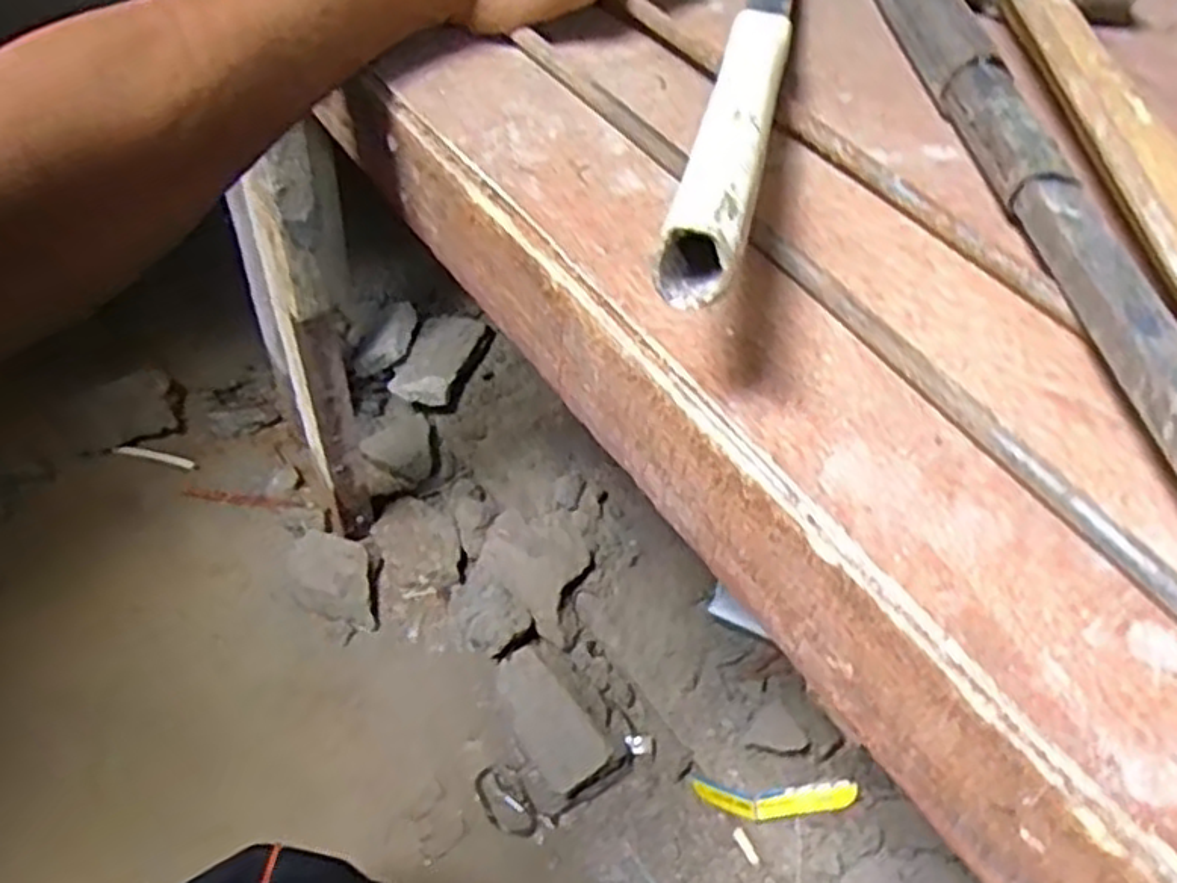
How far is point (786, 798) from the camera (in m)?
0.812
